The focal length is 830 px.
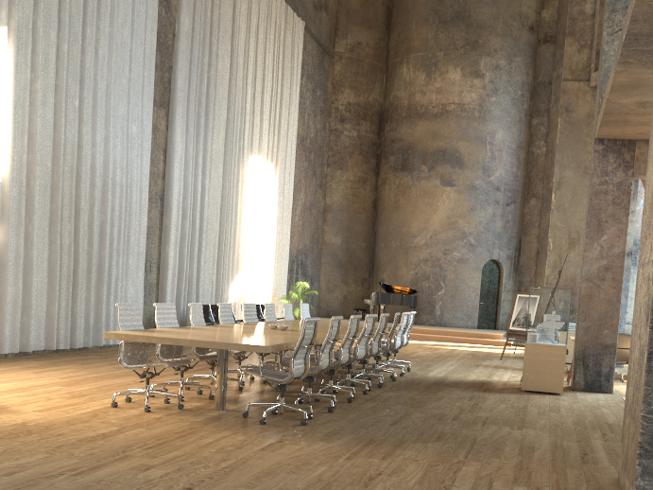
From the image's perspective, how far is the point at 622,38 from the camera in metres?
8.20

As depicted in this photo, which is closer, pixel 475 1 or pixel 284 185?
pixel 284 185

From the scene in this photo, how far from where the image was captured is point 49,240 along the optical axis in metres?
12.8

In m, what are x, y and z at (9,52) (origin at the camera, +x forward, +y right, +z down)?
(11.85, -4.25, -2.55)

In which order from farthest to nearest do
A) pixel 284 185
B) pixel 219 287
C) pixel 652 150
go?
pixel 284 185 > pixel 219 287 > pixel 652 150

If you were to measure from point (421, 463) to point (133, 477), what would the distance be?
7.28 feet

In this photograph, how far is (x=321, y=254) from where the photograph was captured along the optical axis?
2792 cm

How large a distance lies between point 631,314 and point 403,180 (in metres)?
8.38

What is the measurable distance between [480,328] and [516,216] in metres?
3.91

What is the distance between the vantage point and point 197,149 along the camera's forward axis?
17.7 metres

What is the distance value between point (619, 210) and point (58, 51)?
8.70 m

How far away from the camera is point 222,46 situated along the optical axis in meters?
18.8

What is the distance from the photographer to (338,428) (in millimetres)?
7719

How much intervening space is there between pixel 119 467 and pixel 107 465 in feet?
0.32

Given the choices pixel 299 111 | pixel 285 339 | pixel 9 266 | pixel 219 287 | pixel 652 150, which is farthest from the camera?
pixel 299 111

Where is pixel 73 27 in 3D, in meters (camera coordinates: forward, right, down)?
(13.25, -3.80, -3.22)

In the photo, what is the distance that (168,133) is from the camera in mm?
16749

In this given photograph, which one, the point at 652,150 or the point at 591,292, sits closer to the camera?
the point at 652,150

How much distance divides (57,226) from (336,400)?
5627mm

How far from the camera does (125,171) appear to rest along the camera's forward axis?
1480cm

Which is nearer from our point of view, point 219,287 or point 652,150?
point 652,150

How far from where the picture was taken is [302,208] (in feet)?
84.1

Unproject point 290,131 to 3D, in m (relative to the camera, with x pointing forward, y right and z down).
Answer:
(23.54, -0.97, -3.09)
